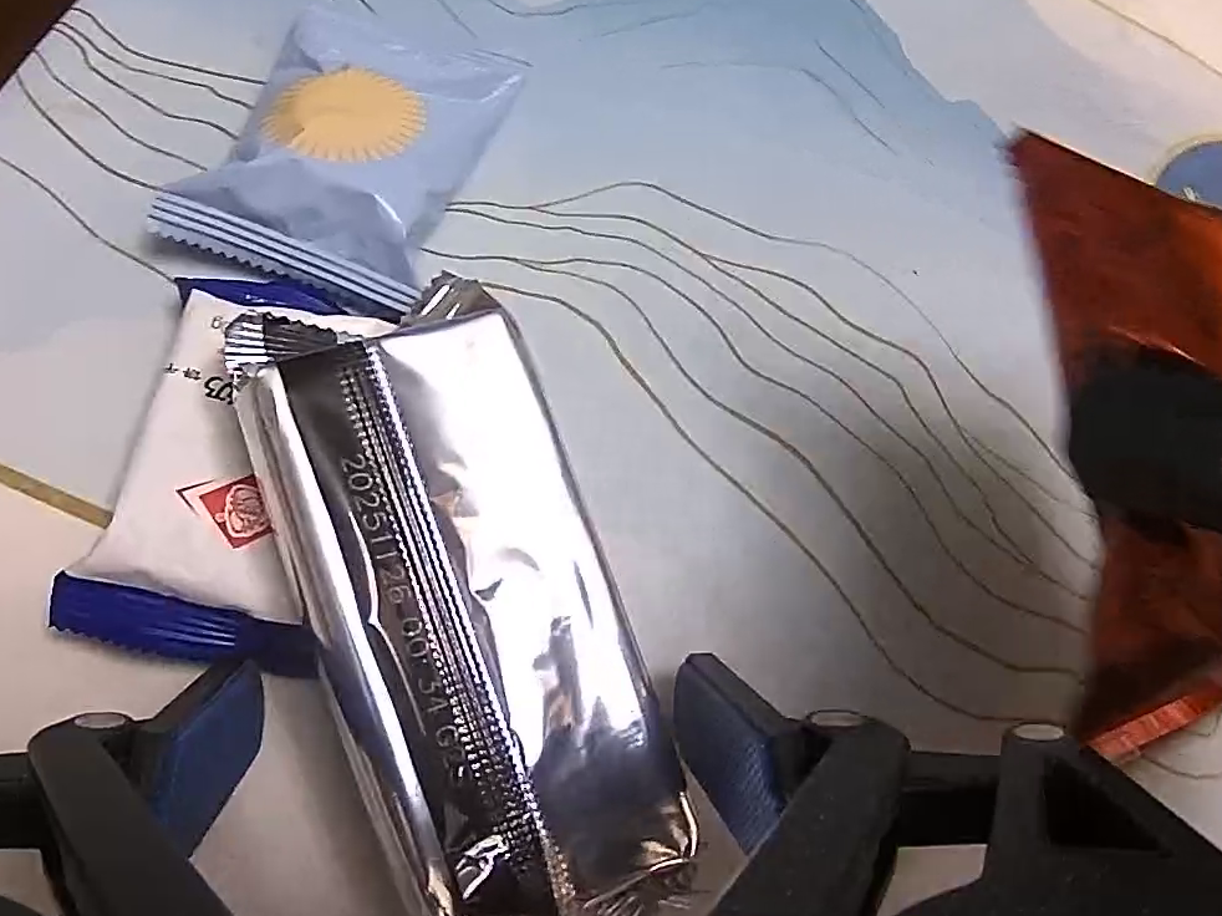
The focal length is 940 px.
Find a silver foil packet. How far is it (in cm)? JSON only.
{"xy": [519, 774], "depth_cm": 13.4}
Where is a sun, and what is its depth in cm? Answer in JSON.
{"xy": [346, 111], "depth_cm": 19.2}
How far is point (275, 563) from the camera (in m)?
0.15
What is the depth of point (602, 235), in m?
0.20
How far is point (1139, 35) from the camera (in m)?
0.26
